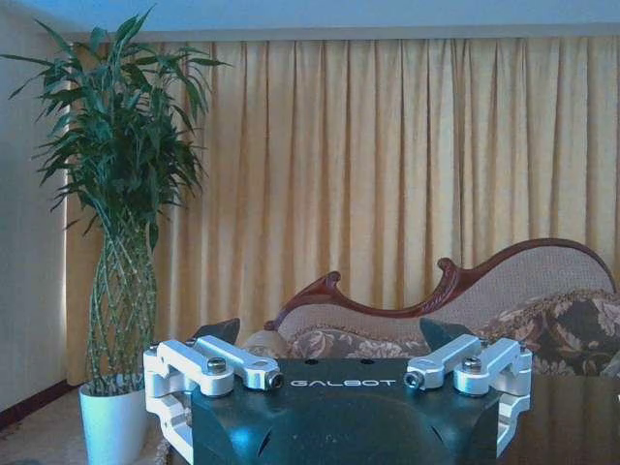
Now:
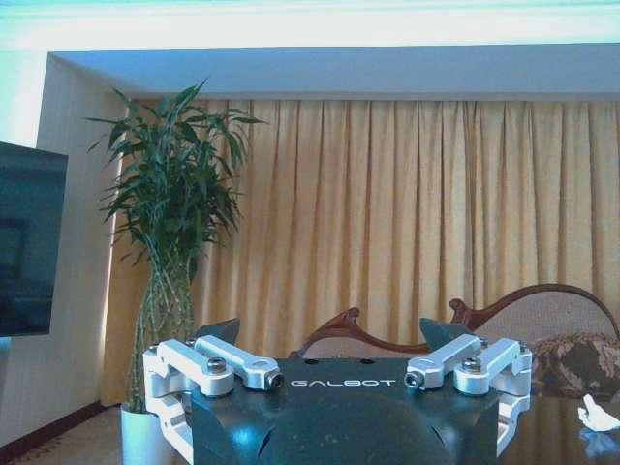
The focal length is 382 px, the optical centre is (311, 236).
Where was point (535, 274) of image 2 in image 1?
[526, 228]
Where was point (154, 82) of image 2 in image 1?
[95, 19]
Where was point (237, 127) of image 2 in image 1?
[195, 71]
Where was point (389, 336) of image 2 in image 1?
[373, 299]
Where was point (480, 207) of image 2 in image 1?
[468, 158]
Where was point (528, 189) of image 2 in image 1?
[520, 137]
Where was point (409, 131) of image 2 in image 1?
[391, 74]
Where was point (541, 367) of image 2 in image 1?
[536, 329]
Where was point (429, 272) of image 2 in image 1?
[415, 230]
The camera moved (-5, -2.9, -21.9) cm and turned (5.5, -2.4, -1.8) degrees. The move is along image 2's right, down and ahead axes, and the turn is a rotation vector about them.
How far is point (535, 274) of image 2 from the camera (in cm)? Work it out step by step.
In image 1: (526, 228)
Lens distortion: small
Corrected for the turn = (526, 228) rotated by (-5.5, 2.4, 1.8) degrees = (548, 272)
Parallax in x = 548 - 535 = 13 px
Pixels from centre = 548 - 311 = 237 px
Depth = (focal length * move right - pixels from centre * move ahead) / parallax = (382 * (-5) - 237 * (-21.9)) / 13 = (-1910 - (-5190.3)) / 13 = 3280.3 / 13 = 252.3 cm
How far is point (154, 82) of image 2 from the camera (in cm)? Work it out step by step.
In image 1: (95, 19)
Lens distortion: small
Corrected for the turn = (95, 19) rotated by (-5.5, 2.4, 1.8) degrees = (131, 63)
Parallax in x = 131 - 154 = -23 px
Pixels from centre = 131 - 311 = -180 px
Depth = (focal length * move right - pixels from centre * move ahead) / parallax = (382 * (-5) - (-180) * (-21.9)) / (-23) = (-1910 - 3942) / (-23) = -5852 / (-23) = 254.4 cm
